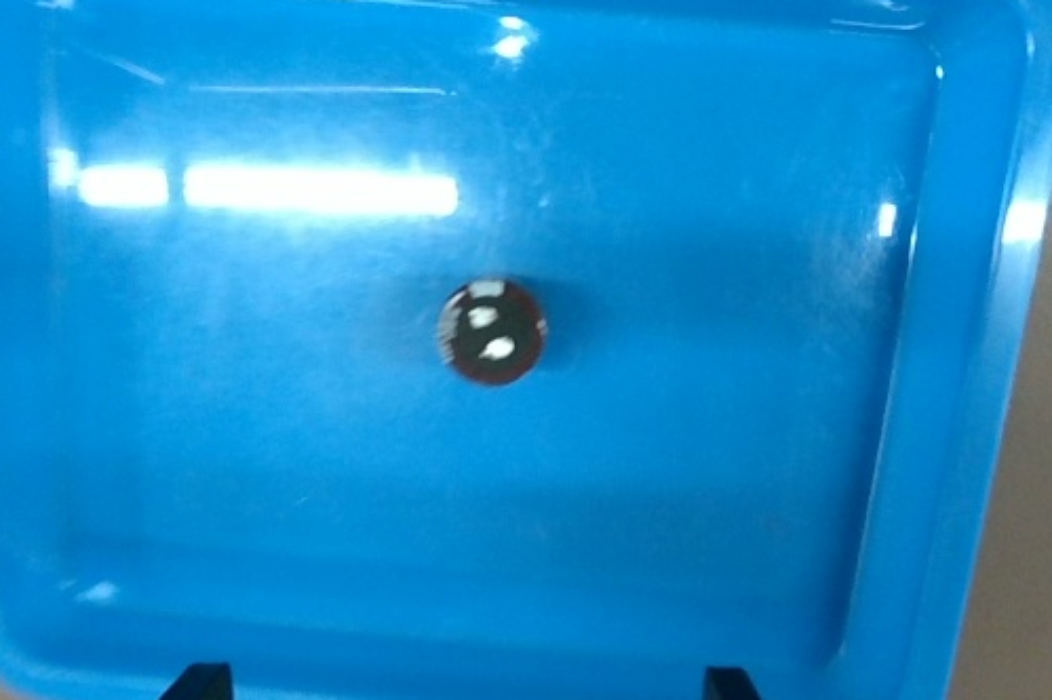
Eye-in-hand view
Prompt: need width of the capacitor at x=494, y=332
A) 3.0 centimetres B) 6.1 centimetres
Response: A) 3.0 centimetres

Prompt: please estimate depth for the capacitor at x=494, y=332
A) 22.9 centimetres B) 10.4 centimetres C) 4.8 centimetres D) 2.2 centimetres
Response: A) 22.9 centimetres

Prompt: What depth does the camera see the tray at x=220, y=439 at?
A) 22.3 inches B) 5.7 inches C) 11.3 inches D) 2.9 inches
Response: C) 11.3 inches

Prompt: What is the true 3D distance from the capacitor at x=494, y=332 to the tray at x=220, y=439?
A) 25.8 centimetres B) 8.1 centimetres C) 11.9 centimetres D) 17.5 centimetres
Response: C) 11.9 centimetres

